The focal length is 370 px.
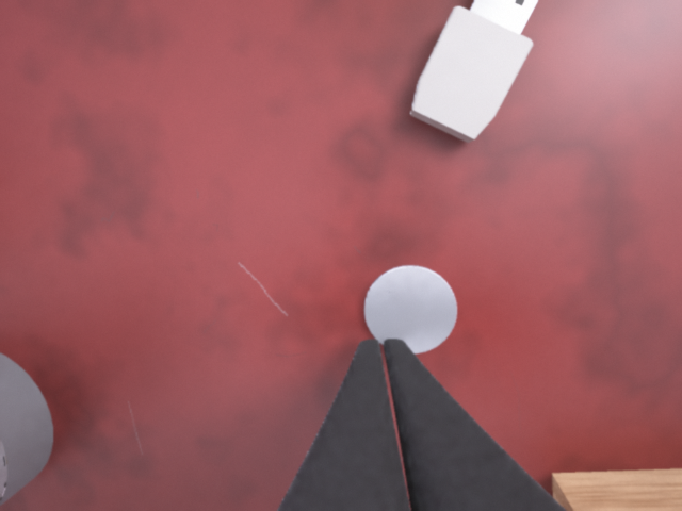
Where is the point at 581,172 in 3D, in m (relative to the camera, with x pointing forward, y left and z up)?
(0.088, -0.057, 0.020)

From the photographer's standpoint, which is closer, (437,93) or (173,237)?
(437,93)

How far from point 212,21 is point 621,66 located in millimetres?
96

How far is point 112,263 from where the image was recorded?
10.6 centimetres

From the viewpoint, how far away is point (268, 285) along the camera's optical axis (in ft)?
0.335

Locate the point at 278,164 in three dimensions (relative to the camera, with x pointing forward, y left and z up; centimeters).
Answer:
(9.6, 1.6, 2.4)

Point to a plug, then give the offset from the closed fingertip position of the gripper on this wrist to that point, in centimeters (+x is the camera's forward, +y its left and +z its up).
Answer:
(473, 66), offset (-1.6, -1.8, 6.4)

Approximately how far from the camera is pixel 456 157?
90 millimetres

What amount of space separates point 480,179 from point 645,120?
3.8cm

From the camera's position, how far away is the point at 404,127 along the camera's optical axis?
91mm

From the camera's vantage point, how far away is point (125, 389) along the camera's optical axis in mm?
113

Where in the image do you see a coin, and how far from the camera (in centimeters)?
[410, 308], 9.6 centimeters

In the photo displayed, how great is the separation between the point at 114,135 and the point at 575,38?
11.6cm

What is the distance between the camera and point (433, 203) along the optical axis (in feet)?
0.305

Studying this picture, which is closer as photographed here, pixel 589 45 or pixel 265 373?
pixel 589 45

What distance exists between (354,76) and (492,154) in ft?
0.127

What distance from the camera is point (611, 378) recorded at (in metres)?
0.095

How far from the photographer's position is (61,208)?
10.5cm

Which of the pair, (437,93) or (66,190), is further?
(66,190)
